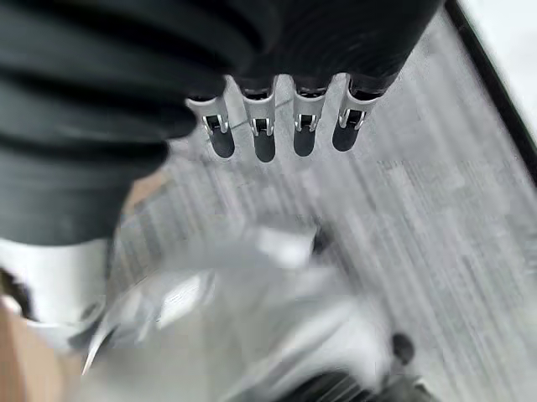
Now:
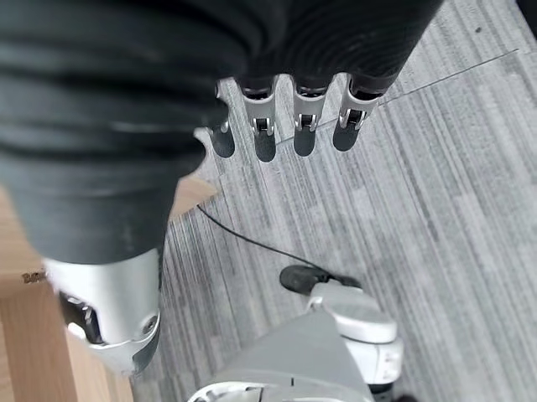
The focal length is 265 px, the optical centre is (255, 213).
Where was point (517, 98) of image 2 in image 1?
[435, 79]
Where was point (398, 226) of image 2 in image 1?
[341, 201]
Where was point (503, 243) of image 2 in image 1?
[429, 208]
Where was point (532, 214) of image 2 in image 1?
[452, 181]
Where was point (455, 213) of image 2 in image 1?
[388, 185]
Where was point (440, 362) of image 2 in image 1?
[384, 319]
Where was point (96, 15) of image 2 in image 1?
on the gripper
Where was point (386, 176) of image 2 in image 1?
[328, 156]
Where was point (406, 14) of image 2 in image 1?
on the gripper
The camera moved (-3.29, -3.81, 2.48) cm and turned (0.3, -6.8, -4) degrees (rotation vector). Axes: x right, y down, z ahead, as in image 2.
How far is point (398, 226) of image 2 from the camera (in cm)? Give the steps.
Match in image 1: (341, 201)
Lens distortion: small
Corrected for the turn = (341, 201) rotated by (-0.3, 6.8, 4) degrees = (378, 209)
Parallax in x = 378 - 398 = -20 px
Pixels from centre = 378 - 255 = 123 px
Depth = (focal length * move right - pixels from centre * move ahead) / parallax = (265 * (-3.29) - 123 * 2.48) / (-20) = (-871.85 - 305.04) / (-20) = -1176.89 / (-20) = 58.8 cm
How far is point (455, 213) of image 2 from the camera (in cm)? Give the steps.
Match in image 1: (388, 185)
Lens distortion: small
Corrected for the turn = (388, 185) rotated by (-0.3, 6.8, 4) degrees = (432, 196)
Parallax in x = 432 - 455 = -23 px
Pixels from centre = 432 - 255 = 177 px
Depth = (focal length * move right - pixels from centre * move ahead) / parallax = (265 * (-3.29) - 177 * 2.48) / (-23) = (-871.85 - 438.96) / (-23) = -1310.81 / (-23) = 57.0 cm
